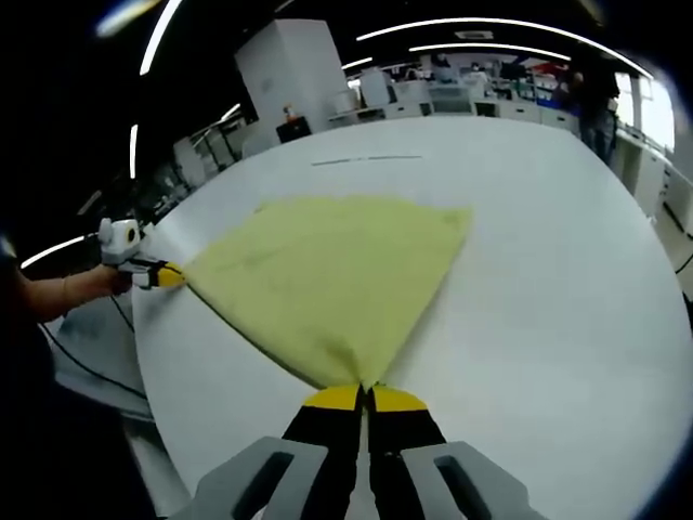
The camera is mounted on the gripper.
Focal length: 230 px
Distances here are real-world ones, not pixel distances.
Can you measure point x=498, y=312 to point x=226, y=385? About 8.4 inches.
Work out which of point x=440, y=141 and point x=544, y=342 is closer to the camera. Point x=544, y=342.
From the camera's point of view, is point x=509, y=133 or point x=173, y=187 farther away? Point x=173, y=187.
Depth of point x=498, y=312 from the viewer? About 5.3 inches.
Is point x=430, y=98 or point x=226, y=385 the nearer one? Point x=226, y=385.
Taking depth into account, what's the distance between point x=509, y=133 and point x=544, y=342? About 23.9 inches.
